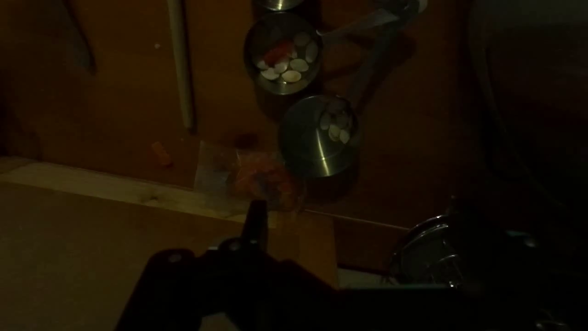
Prompt: What distance separates the spot at (x=67, y=296) from the camera? I need it in inches.
Response: About 10.7 inches from the camera.

Prompt: farther from camera: the metal measuring cup seen at (x=284, y=88) or the spot at (x=349, y=271)?
Response: Probably the spot at (x=349, y=271).

Prompt: From the camera's point of view, how much farther is the spot at (x=415, y=34) than the spot at (x=40, y=300)? I need it in inches.
Response: Looks like 2.0 inches.

Prompt: What's the range from the camera to the spot at (x=519, y=65)? I need it in inches.
Response: About 10.2 inches.

Prompt: Camera-to-spot at (x=189, y=214) range? I need it in inches.
Response: About 14.9 inches.

Prompt: Report the depth value at the spot at (x=181, y=203). I need it in inches.
Response: Approximately 15.3 inches.

